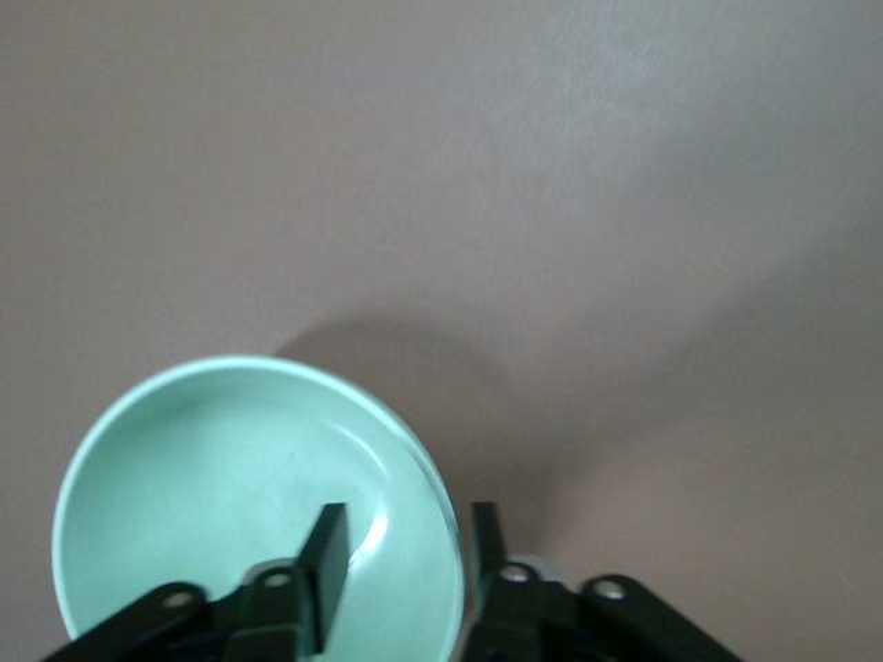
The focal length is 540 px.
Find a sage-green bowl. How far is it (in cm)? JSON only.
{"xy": [203, 479], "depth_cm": 19.5}
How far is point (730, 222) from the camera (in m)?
0.199
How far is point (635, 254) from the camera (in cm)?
20.3
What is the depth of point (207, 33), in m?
0.215
